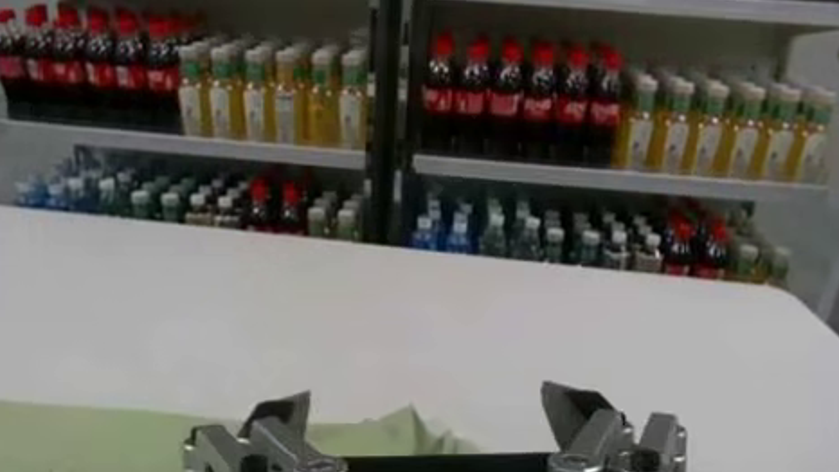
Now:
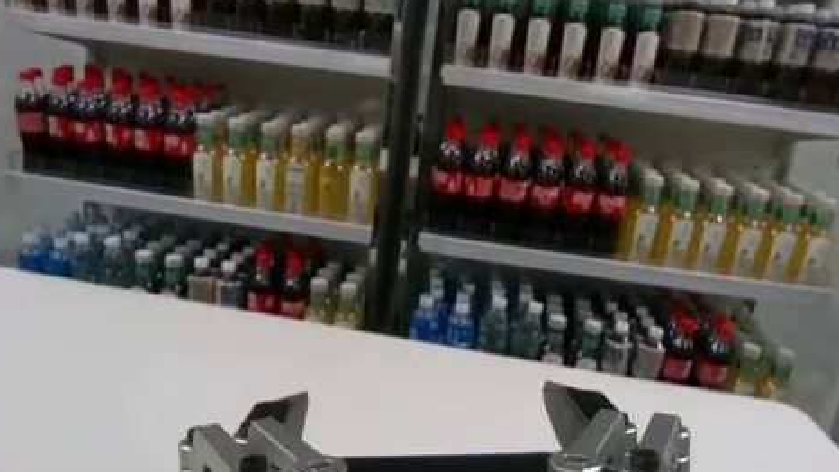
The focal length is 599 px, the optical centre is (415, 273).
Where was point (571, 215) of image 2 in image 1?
[565, 126]
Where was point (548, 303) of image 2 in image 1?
[545, 218]
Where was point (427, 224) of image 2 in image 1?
[420, 145]
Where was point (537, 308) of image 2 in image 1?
[534, 224]
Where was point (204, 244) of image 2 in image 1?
[198, 181]
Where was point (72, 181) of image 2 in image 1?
[60, 125]
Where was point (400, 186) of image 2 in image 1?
[390, 110]
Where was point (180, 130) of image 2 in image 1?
[163, 64]
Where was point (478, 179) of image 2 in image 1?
[468, 95]
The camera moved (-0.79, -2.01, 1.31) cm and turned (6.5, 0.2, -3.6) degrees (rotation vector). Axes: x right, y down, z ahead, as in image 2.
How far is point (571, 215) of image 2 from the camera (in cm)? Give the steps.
Match in image 1: (565, 126)
Lens distortion: small
Corrected for the turn = (565, 126) rotated by (-6.5, -0.2, 3.6) degrees = (566, 206)
Disparity in y = 206 - 215 = -9 px, too small to triangulate
Depth ≈ 129.5 cm
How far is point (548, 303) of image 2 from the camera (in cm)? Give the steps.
Match in image 1: (545, 218)
Lens distortion: small
Corrected for the turn = (545, 218) rotated by (-6.5, -0.2, 3.6) degrees = (543, 294)
Disparity in y = 294 - 303 = -9 px, too small to triangulate
Depth ≈ 142.6 cm
